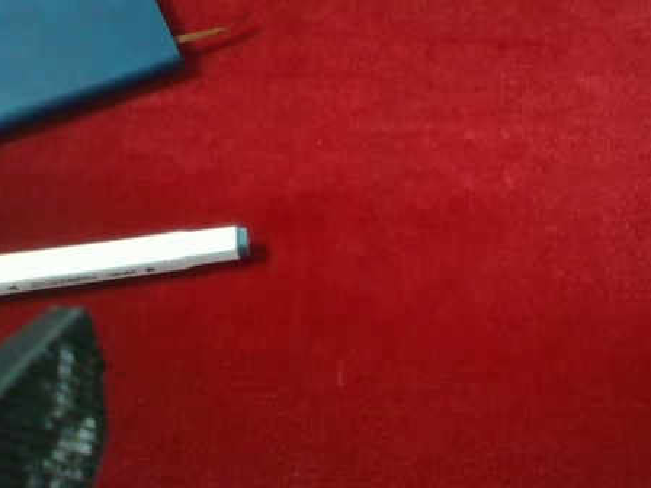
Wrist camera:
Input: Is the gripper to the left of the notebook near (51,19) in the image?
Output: No.
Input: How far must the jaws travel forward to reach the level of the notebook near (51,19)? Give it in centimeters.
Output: I'd say 39.6 centimeters.
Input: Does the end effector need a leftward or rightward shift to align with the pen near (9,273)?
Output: My answer: left.
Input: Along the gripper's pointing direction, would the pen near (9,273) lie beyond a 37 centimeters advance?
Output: No.
